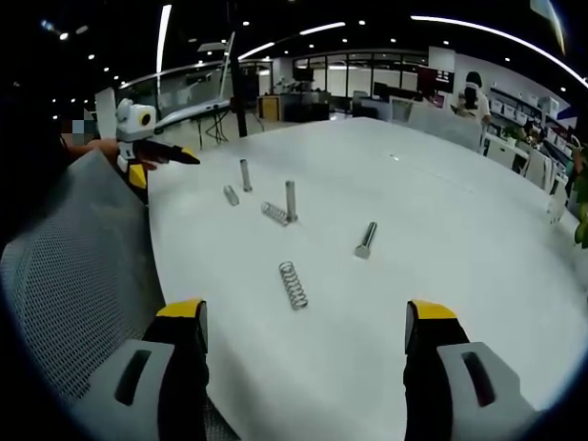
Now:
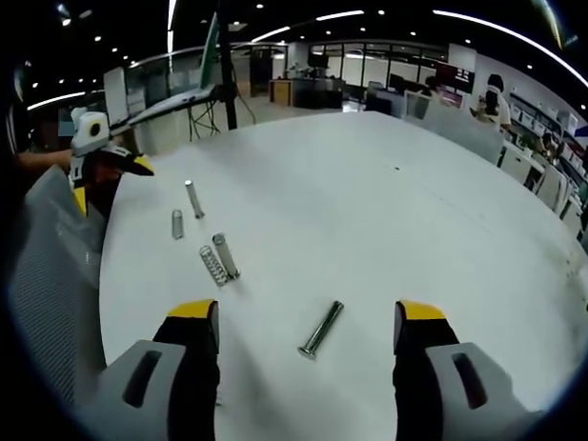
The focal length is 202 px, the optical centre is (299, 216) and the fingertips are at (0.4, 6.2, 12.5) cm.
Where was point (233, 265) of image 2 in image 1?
[294, 208]
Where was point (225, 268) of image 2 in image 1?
[288, 211]
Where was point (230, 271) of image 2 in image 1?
[291, 214]
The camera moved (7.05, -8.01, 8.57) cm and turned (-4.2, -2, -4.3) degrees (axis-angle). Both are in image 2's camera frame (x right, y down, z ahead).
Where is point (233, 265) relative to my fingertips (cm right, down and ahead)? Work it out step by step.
In image 1: (294, 208)
Lens distortion: small
With the camera's turn undone = (294, 208) rotated by (4.2, 2, 4.3) degrees = (302, 193)
Shift in y = 193 - 265 = -72 px
Pixels from centre = 193 - 216 = -23 px
Depth = (focal length * move down - pixels from centre * move ahead) / shift = (202 * (-8.01) - (-23) * 8.57) / (-72) = (-1618.02 - (-197.11)) / (-72) = -1420.91 / (-72) = 19.7 cm
Right of the camera ≈ -6.9 cm
Down from the camera ≈ 5.1 cm
Offset = (right, down, depth) - fingertips = (-6.9, 5.1, 19.7) - (0.4, 6.2, 12.5) = (-7.3, -1.1, 7.2) cm
Between the fingers? no
